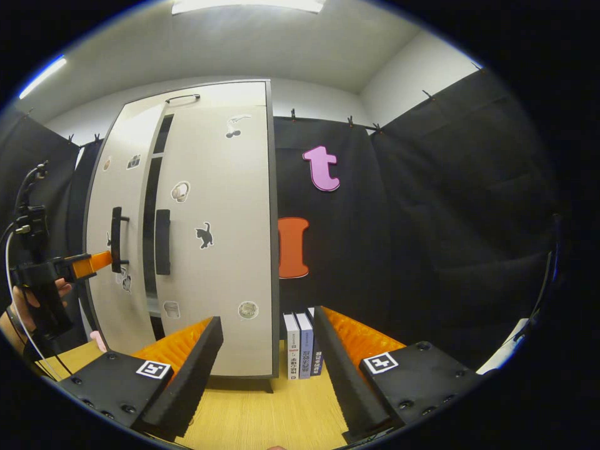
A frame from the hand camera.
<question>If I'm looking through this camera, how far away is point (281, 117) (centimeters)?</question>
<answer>95.4cm.</answer>
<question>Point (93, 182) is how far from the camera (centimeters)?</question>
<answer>Approximately 27.2cm.</answer>
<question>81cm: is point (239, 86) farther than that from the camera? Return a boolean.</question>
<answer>False</answer>
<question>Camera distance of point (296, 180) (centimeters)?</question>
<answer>Estimated at 87.5cm.</answer>
